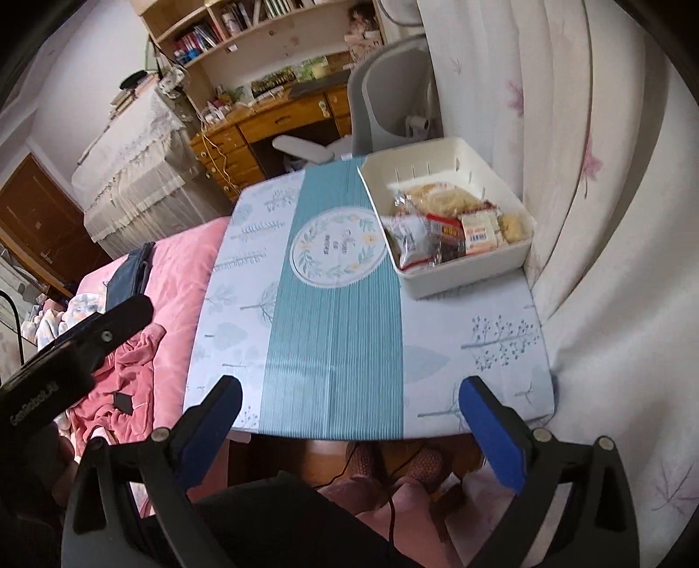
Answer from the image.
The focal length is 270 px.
### What is the direct line distance between point <299, 106> and point <458, 375>, in centimetres? Format: JSON
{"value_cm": 131.2}

### what's the real distance point <404, 178> to point <431, 314>
(Unit: centimetres) Format: JSON
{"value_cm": 33.8}

### Between point <552, 251> and point <485, 136>, what's the distance, in centimetres? Format: JSON
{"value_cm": 32.6}

### Of point <404, 178> and point <552, 251>, is the latter farther from the camera? Format: JSON
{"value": false}

### point <299, 106> further than 200cm from cam
Format: JSON
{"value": false}

### Check whether the distance from the camera to point <485, 136> is below 73cm. Format: JSON
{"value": true}

### State how much farther from the camera point <431, 314> is than point <458, 375>. (Unit: centimetres) Format: JSON
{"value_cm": 5.4}

### How much distance separates the camera from point <272, 447>, in centimetres? Format: JSON
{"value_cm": 101.4}

